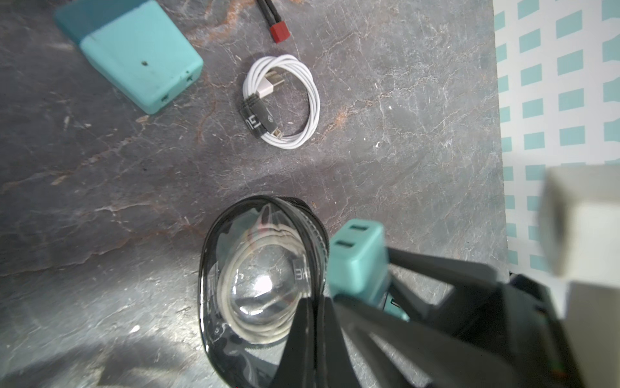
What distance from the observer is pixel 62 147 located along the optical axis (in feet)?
0.360

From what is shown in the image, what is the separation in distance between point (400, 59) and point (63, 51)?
0.943ft

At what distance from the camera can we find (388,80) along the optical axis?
0.817 ft

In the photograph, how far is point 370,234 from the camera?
133 millimetres

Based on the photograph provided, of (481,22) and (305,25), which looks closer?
(305,25)

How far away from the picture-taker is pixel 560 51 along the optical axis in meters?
0.391

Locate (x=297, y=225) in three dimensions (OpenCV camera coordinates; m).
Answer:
(-0.007, 0.015, 0.098)

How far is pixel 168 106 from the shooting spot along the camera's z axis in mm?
134

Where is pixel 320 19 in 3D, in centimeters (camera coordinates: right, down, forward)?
(0.7, -14.3, 19.7)

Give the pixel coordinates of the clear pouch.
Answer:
(258, 279)

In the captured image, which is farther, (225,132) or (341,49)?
(341,49)

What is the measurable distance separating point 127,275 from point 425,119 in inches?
13.14

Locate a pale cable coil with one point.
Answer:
[232, 269]

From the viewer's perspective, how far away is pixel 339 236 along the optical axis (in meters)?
0.140

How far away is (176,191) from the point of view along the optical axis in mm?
137

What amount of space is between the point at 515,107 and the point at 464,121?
0.679 ft

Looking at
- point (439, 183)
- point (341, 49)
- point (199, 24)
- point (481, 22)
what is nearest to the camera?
point (199, 24)

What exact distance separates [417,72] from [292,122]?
0.663 feet

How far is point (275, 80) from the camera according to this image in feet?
0.534
